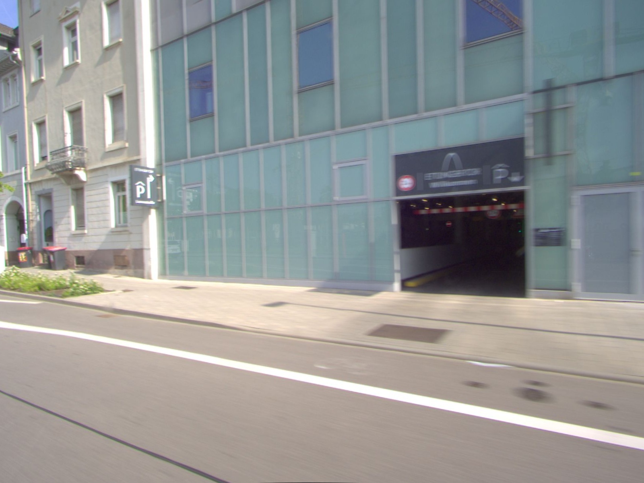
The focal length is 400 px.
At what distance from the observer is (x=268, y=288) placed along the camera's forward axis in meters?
12.7

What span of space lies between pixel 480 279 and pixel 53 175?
68.9 ft

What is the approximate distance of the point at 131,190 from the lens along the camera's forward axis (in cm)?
1681

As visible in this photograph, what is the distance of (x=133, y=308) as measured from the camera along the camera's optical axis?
9.70 m

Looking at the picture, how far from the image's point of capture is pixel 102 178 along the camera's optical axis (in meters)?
17.9

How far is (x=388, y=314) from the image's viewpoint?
8.43m

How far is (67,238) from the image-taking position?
1961 centimetres

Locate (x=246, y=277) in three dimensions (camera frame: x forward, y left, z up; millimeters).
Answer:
(13877, 2692, -1228)

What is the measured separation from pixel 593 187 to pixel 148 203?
14.5 metres

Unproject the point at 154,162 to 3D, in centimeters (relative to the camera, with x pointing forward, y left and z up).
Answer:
(1622, 697, 315)

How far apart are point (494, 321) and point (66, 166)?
19.2 m

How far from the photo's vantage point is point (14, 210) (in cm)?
2333

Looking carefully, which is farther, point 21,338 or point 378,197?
point 378,197

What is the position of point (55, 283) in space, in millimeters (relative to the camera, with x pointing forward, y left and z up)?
(13262, 9183, -1404)

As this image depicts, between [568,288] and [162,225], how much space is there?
1409 cm

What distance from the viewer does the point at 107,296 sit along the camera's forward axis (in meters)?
11.8

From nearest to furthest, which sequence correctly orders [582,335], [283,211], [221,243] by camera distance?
1. [582,335]
2. [283,211]
3. [221,243]

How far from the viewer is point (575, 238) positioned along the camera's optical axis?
8.99 meters

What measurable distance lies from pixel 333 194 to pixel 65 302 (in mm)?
8279

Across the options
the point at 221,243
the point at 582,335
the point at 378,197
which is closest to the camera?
the point at 582,335

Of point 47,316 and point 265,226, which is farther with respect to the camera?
point 265,226

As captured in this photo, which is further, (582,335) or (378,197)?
(378,197)

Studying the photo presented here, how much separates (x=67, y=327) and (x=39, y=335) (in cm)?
81
